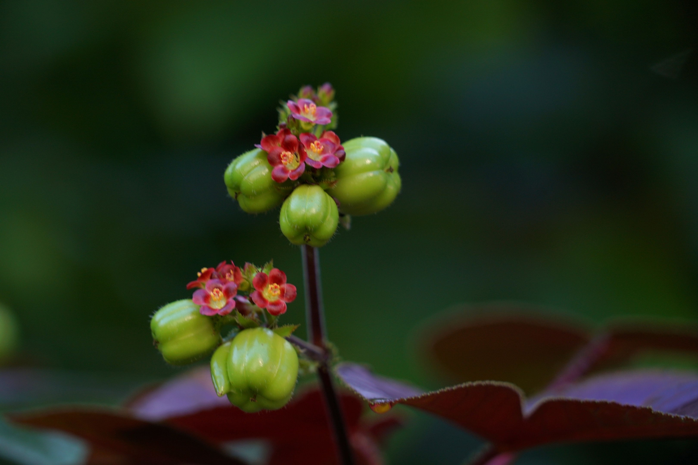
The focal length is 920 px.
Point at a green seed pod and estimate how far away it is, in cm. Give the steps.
Location: (261, 370)
Edge pixels: (260, 409), (262, 327)
Span in the image = √((262 − 260)² + (409 − 327)²) = 82 px
Actual span ≈ 1.0 cm
Distance from the camera = focal length × actual span / span in the image = 920 × 1.0 / 82 = 11.2 cm
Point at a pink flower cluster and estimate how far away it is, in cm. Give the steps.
Location: (227, 291)
Edge pixels: (186, 288), (295, 292)
Span in the image = √((295 − 186)² + (292 − 288)²) = 109 px
Actual span ≈ 1.4 cm
Distance from the camera = focal length × actual span / span in the image = 920 × 1.4 / 109 = 11.8 cm
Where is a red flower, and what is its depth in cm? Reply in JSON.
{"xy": [284, 155], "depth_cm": 12.2}
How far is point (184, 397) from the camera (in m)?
0.168
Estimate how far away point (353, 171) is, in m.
0.123
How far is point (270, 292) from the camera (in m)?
0.120
